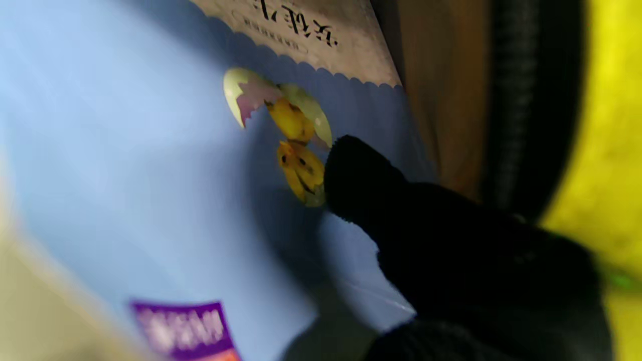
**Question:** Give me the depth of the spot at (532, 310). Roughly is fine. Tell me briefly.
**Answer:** It's 48 mm away.

